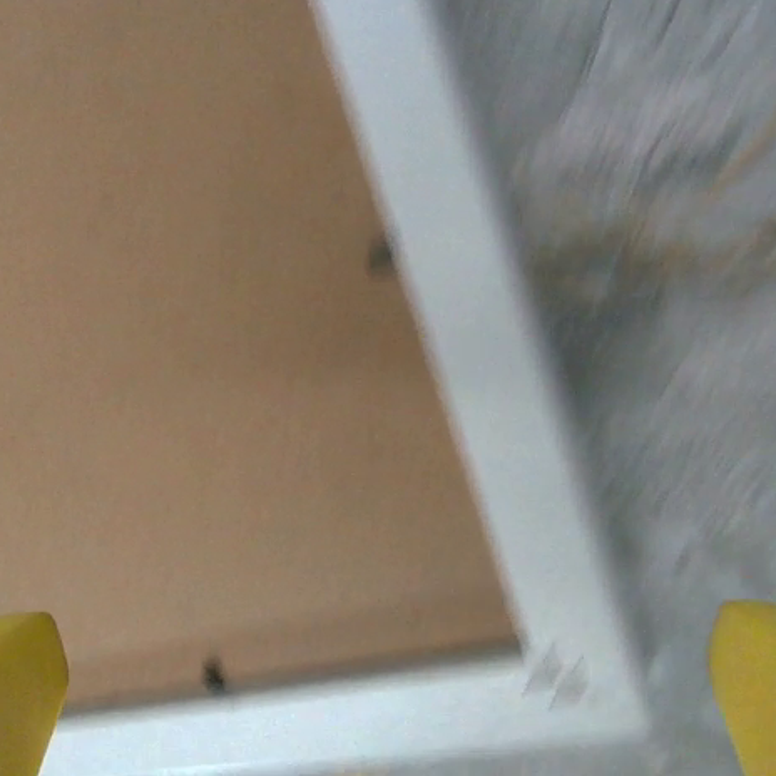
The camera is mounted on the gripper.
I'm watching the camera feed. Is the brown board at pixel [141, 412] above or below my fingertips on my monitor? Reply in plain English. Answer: The brown board at pixel [141, 412] appears above the fingertips in the frame.
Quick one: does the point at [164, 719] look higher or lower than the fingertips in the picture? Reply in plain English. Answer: In the picture, the point at [164, 719] appears lower than the fingertips.
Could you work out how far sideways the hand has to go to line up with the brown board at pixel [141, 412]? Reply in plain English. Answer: The lateral move that lines the hand up with the brown board is 2.5 in left.
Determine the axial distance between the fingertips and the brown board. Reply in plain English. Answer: Looking down the gripper's axis, the fingertips are behind the brown board by 3.3 in.
